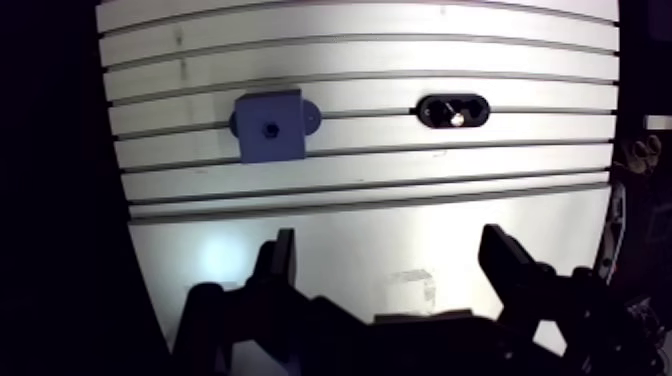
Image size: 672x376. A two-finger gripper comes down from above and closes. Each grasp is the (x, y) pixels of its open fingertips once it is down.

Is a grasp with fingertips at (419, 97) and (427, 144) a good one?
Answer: No

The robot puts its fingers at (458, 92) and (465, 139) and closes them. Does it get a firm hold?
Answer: Yes

